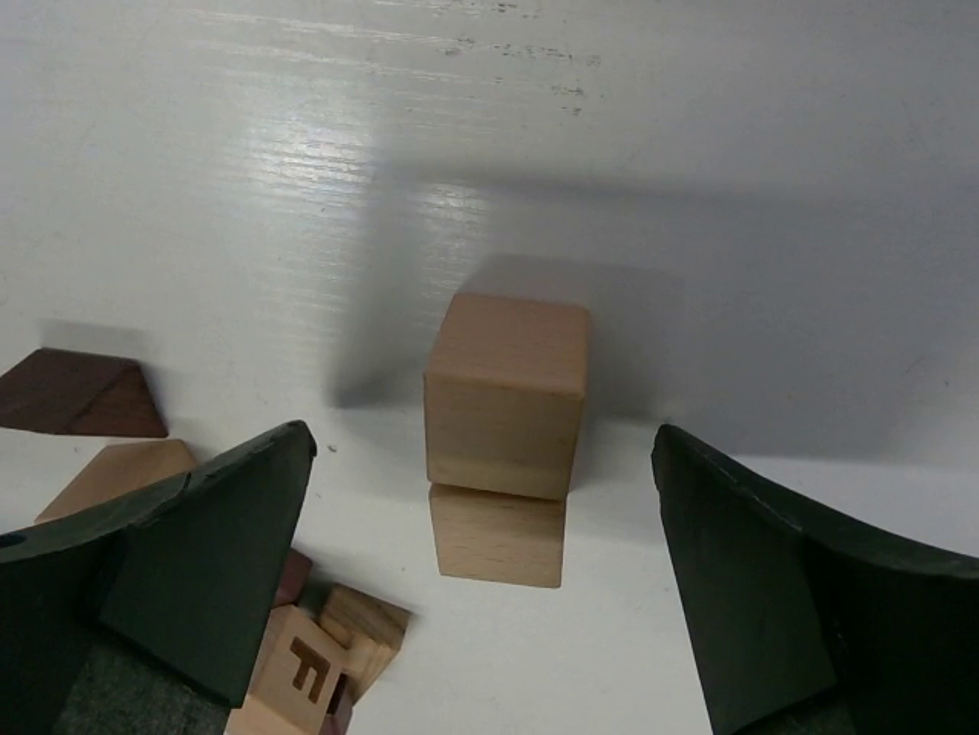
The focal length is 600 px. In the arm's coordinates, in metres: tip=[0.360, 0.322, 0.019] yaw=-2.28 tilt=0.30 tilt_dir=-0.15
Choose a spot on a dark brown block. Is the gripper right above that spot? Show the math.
Dark brown block: pixel (80, 394)
Spot straight below the gripper: (480, 439)
Gap right in the image ≈ -0.101 m
Gap up in the image ≈ 0.010 m
Image right, in the arm's axes = (cos(yaw), sin(yaw)) = (cos(-2.28), sin(-2.28)) = (-0.651, -0.759)
Image up, in the arm's axes = (-sin(yaw), cos(yaw)) = (0.759, -0.651)
Move = gap right * image right + gap up * image up = -0.101 * (-0.651, -0.759) + 0.010 * (0.759, -0.651) = (0.073, 0.070) m
New position = tip + move = (0.360, 0.322) + (0.073, 0.070) = (0.433, 0.392) m
Distance to move = sqrt(0.073^2 + 0.070^2) = 0.101 m
Lined up (within 0.02 m)? 0.101 >= 0.02, so no
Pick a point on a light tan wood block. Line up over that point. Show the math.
Light tan wood block: pixel (494, 536)
Spot straight below the gripper: (480, 439)
Gap right in the image ≈ 0.007 m
Gap up in the image ≈ -0.007 m
Image right, in the arm's axes = (cos(yaw), sin(yaw)) = (cos(-2.28), sin(-2.28)) = (-0.651, -0.759)
Image up, in the arm's axes = (-sin(yaw), cos(yaw)) = (0.759, -0.651)
Move = gap right * image right + gap up * image up = 0.007 * (-0.651, -0.759) + (-0.007) * (0.759, -0.651) = (-0.010, -0.001) m
New position = tip + move = (0.360, 0.322) + (-0.010, -0.001) = (0.350, 0.321) m
Distance to move = sqrt((-0.010)^2 + (-0.001)^2) = 0.010 m
Lined up already (within 0.02 m)? 0.010 < 0.02, so yes
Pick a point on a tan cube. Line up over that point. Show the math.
Tan cube: pixel (508, 363)
Spot straight below the gripper: (480, 439)
Gap right in the image ≈ 0.009 m
Gap up in the image ≈ 0.035 m
Image right, in the arm's axes = (cos(yaw), sin(yaw)) = (cos(-2.28), sin(-2.28)) = (-0.651, -0.759)
Image up, in the arm's axes = (-sin(yaw), cos(yaw)) = (0.759, -0.651)
Move = gap right * image right + gap up * image up = 0.009 * (-0.651, -0.759) + 0.035 * (0.759, -0.651) = (0.021, -0.030) m
New position = tip + move = (0.360, 0.322) + (0.021, -0.030) = (0.381, 0.292) m
Distance to move = sqrt(0.021^2 + (-0.030)^2) = 0.037 m
Lined up already (within 0.02 m)? 0.037 >= 0.02, so no
